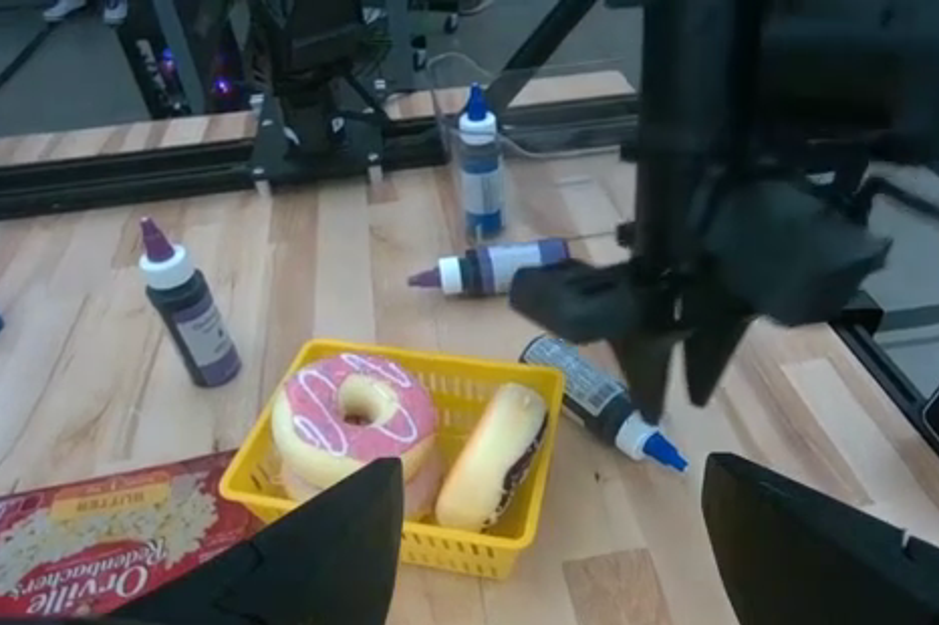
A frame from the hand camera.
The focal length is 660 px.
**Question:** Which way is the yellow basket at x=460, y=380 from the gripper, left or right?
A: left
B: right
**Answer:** A: left

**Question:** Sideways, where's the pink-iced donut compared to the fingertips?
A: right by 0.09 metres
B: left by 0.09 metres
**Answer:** B: left by 0.09 metres

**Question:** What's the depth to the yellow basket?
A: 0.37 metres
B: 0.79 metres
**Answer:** A: 0.37 metres

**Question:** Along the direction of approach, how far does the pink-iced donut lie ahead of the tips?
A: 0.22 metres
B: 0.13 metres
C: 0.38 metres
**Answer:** A: 0.22 metres

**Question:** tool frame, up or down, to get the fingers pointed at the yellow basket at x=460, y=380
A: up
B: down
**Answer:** B: down

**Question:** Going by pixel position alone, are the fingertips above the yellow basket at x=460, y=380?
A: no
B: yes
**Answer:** A: no

